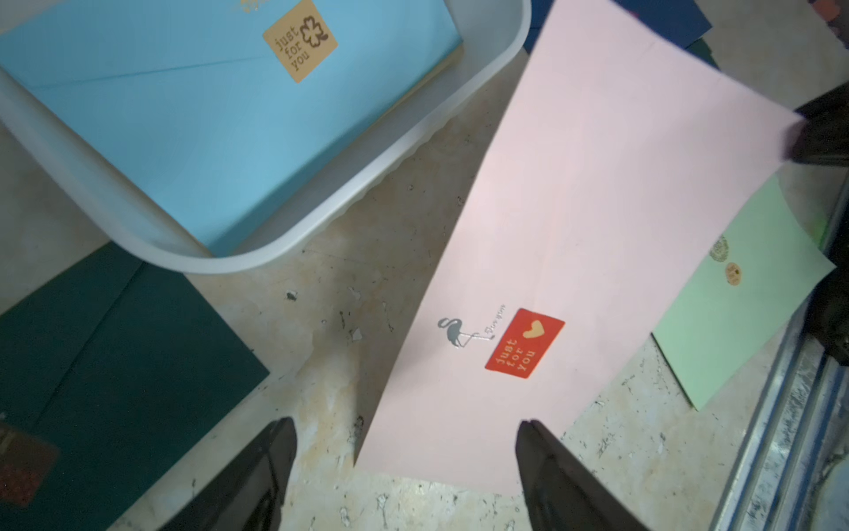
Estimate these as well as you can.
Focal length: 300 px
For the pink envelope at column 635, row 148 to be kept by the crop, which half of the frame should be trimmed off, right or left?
left
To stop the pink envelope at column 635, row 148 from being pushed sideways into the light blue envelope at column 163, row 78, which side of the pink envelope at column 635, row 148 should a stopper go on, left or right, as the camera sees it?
left
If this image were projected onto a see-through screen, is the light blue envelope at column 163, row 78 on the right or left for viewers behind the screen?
right
